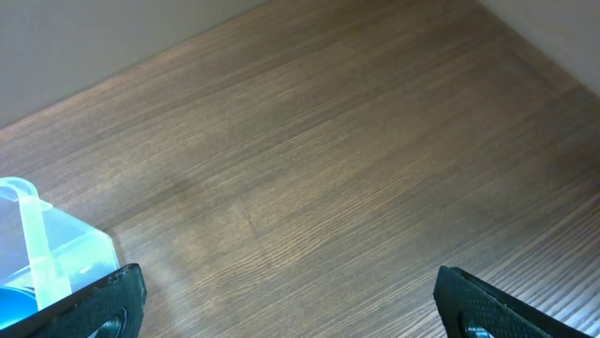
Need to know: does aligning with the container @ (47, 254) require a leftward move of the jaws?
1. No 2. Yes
2. Yes

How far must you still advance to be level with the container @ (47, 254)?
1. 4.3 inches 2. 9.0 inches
1. 4.3 inches

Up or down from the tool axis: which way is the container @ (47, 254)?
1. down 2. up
1. down

